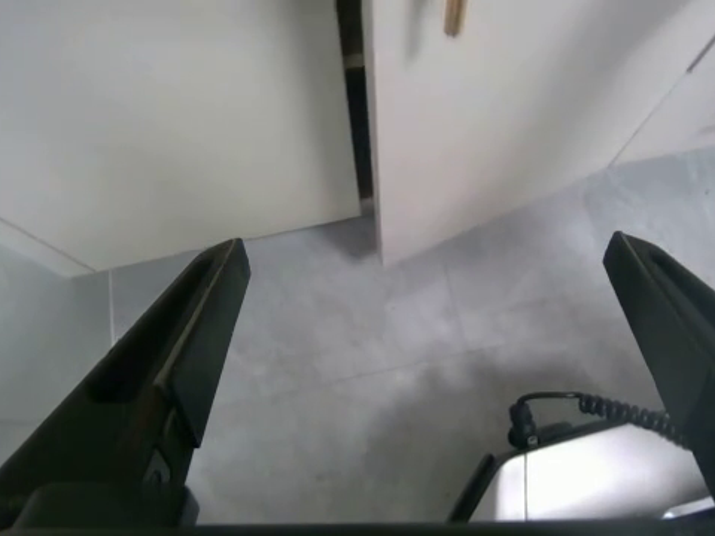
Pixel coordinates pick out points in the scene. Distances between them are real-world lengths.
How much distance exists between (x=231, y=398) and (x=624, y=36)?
67.5cm

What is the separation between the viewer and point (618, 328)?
76.1 cm

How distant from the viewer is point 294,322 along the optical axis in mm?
779

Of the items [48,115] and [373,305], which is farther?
[373,305]

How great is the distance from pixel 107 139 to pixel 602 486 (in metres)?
0.579

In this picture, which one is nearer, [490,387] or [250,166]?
[250,166]

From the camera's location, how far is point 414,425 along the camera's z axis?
0.725 metres

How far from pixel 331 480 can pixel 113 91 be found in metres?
0.562

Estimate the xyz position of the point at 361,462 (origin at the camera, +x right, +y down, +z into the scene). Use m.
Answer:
(0.006, 0.284, 0.710)

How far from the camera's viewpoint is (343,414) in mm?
734

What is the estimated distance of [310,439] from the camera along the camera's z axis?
723 mm

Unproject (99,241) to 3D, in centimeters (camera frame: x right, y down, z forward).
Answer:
(-31.5, -3.2, 62.0)

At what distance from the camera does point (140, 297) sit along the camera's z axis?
79.3 cm

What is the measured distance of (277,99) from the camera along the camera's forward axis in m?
0.439

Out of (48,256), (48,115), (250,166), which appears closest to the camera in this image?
(48,115)

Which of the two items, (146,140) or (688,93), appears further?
(688,93)

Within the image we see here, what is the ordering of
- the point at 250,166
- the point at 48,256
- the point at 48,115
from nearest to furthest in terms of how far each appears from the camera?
the point at 48,115
the point at 250,166
the point at 48,256

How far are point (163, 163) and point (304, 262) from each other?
1.139ft

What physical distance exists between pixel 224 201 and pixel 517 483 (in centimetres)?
44.9

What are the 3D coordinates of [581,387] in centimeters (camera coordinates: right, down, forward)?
(34.9, 18.7, 73.2)

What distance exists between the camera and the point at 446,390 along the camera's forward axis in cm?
73.9

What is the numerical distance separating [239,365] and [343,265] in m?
0.225

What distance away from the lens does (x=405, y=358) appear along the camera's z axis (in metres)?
0.760
